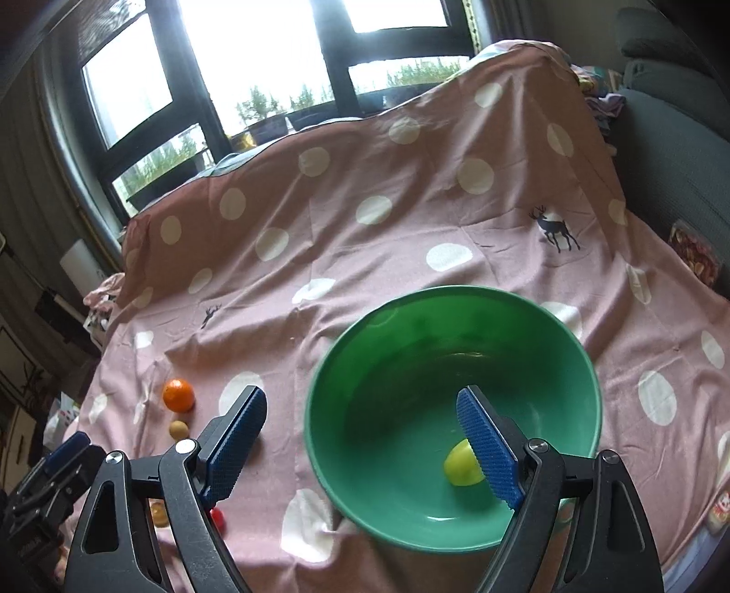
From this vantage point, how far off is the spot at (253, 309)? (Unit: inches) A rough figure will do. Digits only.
16

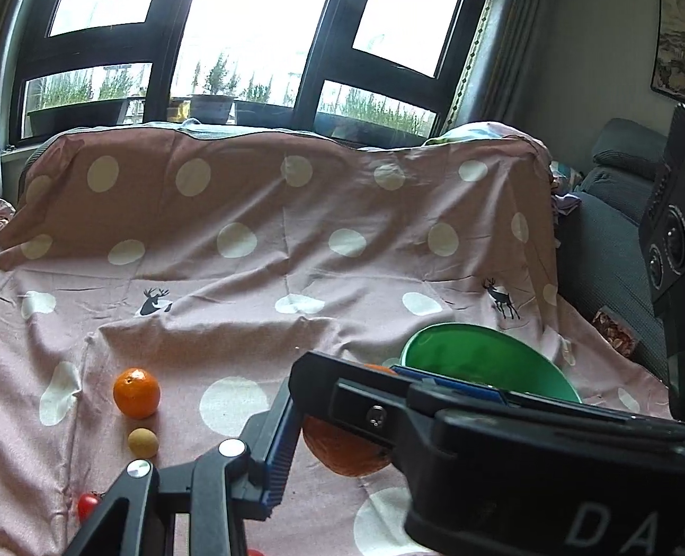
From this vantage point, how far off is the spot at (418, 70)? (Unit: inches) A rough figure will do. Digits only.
49

